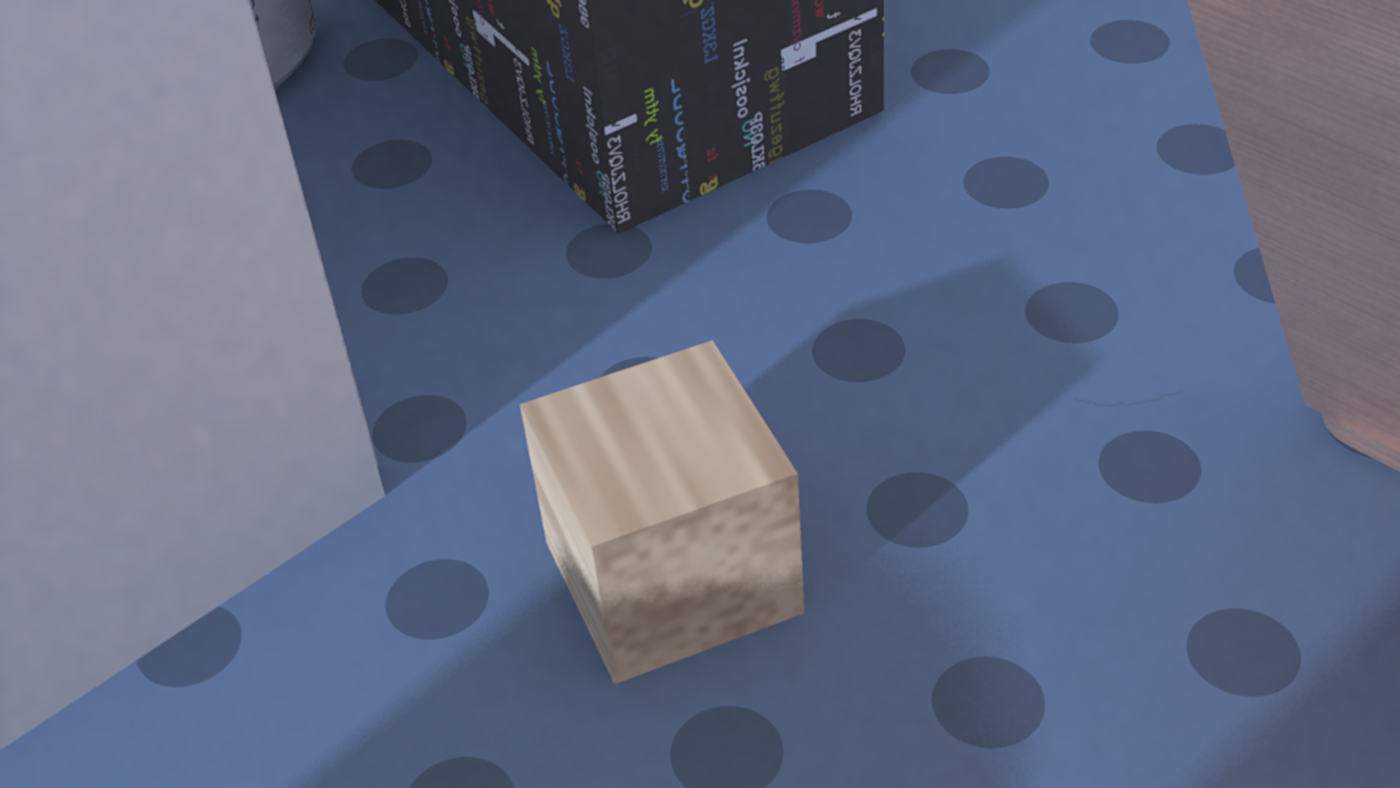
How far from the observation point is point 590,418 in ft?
0.92

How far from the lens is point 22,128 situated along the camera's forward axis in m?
0.23

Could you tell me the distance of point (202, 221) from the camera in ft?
0.86

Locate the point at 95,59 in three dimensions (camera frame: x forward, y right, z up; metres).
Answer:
(0.237, -0.078, 0.043)

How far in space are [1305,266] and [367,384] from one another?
0.17m

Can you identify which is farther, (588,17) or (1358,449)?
(588,17)

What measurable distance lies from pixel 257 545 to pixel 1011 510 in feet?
0.41

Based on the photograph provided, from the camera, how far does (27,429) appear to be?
0.26 meters

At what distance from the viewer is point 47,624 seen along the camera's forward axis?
0.28m

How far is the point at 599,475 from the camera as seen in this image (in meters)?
0.27

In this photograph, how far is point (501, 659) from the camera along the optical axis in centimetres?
29.0

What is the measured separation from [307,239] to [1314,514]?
0.547 ft

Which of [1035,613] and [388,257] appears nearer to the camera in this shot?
[1035,613]

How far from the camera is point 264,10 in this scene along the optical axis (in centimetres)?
39.3

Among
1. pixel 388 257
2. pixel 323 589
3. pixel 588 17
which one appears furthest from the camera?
pixel 388 257

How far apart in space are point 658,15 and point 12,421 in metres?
0.14

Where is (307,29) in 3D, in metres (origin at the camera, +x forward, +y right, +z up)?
(0.411, -0.088, 0.081)

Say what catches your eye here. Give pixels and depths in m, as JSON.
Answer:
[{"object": "block", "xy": [667, 509], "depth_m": 0.267}]
